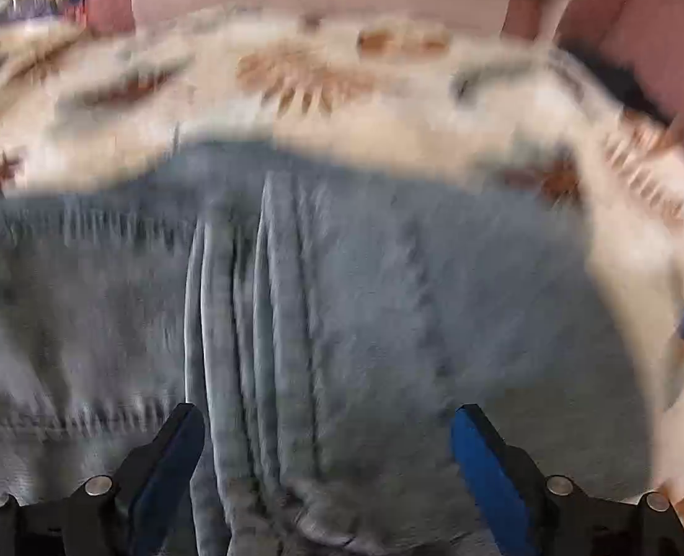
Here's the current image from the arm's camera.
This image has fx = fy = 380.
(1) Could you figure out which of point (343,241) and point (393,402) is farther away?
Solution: That would be point (343,241).
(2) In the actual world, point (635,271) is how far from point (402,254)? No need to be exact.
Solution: About 210 millimeters.
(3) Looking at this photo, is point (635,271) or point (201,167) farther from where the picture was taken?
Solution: My answer is point (635,271).
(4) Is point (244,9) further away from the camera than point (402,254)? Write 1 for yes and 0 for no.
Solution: 1
